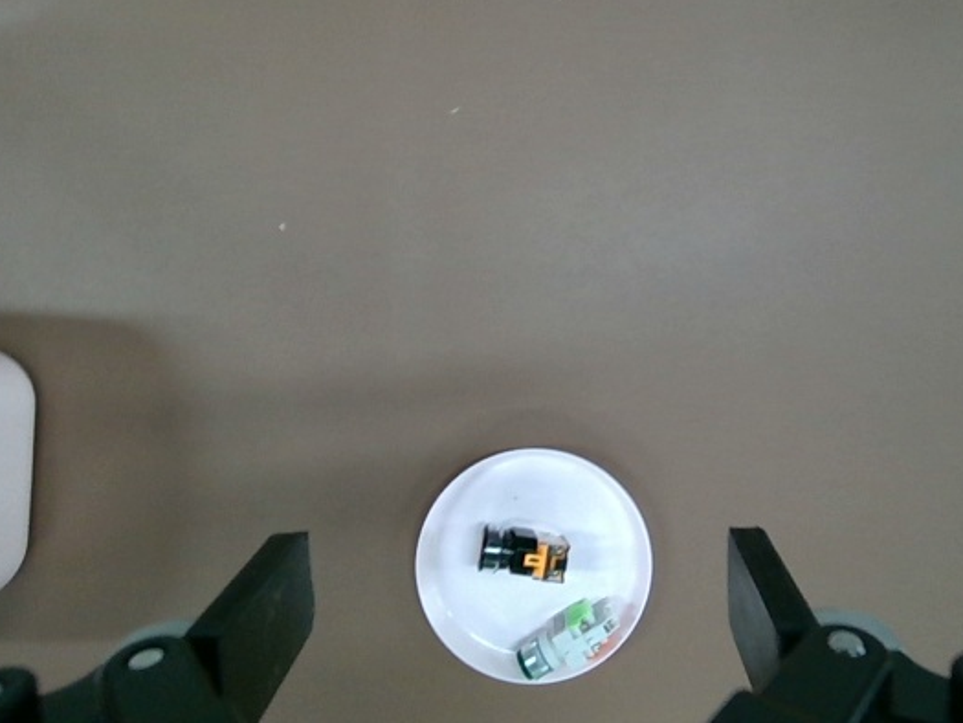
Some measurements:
The true width of the plate at column 455, row 505 is 186 mm.
The depth of the switch at column 565, row 645 is 535 mm.
The actual distance between the switch at column 565, row 645 and the plate at column 455, row 505 is close to 134 mm.
The camera is separated from the plate at column 455, row 505 by 563 mm.
